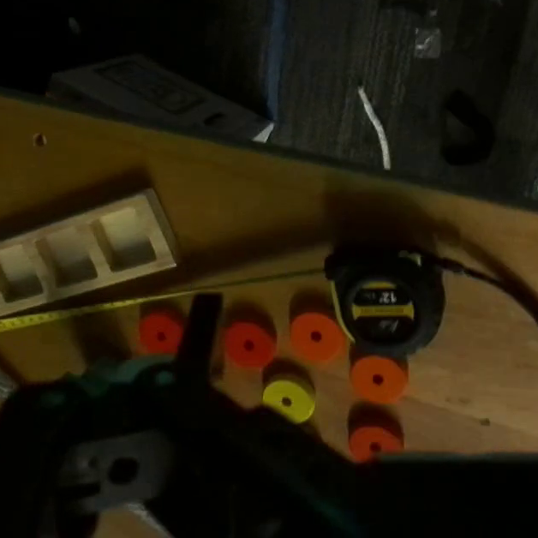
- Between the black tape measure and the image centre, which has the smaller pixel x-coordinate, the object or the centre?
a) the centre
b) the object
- a
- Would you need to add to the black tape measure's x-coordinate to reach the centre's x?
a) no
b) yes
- a
